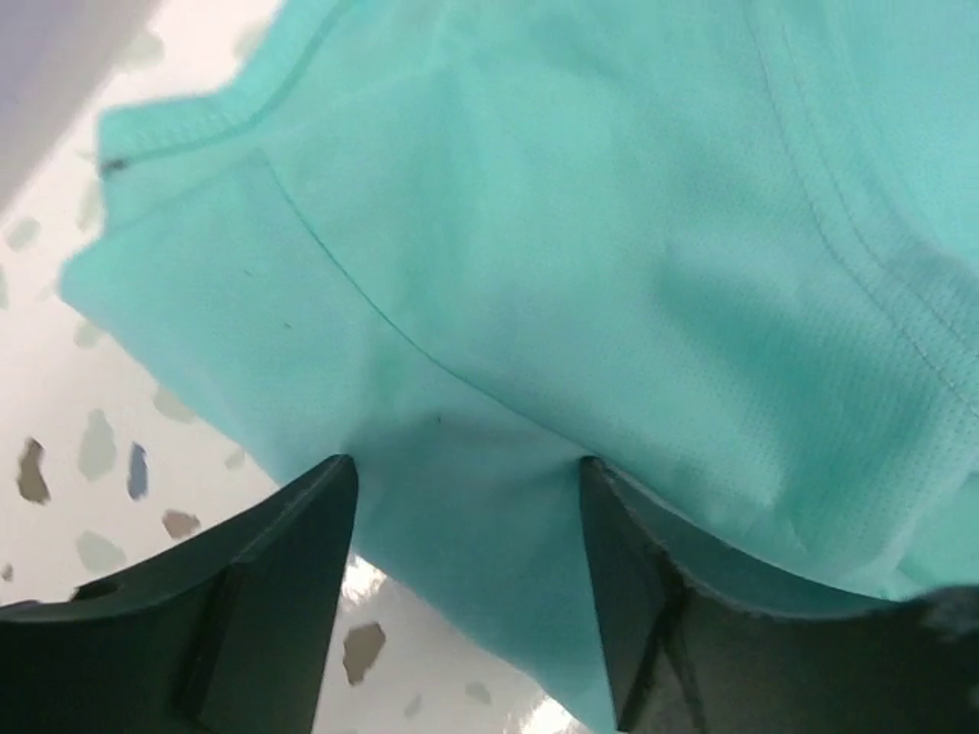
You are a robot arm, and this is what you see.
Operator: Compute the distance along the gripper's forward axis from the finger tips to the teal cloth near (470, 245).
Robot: 1.8 inches
